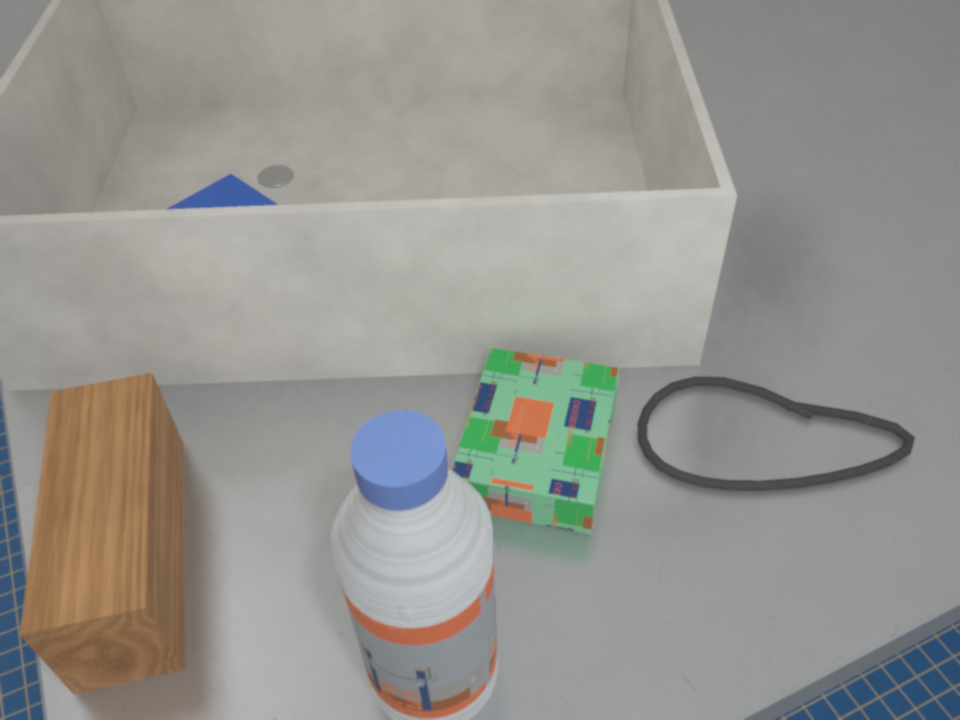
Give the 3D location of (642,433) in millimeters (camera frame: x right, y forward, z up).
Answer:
(86, 478, -39)

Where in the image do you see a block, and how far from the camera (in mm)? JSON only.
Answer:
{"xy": [108, 538], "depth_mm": 382}

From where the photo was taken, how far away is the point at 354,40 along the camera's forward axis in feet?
2.224

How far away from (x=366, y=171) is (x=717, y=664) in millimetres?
415

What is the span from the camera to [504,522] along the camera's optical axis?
1.474ft

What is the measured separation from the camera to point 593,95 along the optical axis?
709 millimetres

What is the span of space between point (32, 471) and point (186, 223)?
0.166m

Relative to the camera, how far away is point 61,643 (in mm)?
364

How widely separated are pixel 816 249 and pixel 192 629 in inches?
17.13

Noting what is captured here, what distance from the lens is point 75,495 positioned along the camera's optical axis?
39.8cm

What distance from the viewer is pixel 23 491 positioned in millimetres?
471

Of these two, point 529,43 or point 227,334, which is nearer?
point 227,334

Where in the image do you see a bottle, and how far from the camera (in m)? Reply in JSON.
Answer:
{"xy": [417, 572], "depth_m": 0.293}

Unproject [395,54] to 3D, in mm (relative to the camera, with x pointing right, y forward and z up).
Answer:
(-65, 687, 234)

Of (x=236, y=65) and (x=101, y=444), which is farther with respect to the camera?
(x=236, y=65)

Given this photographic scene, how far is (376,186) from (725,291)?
253 mm

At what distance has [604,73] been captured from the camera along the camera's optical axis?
703mm

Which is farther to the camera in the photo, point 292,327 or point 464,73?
point 464,73

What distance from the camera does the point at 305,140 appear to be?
67.9 centimetres
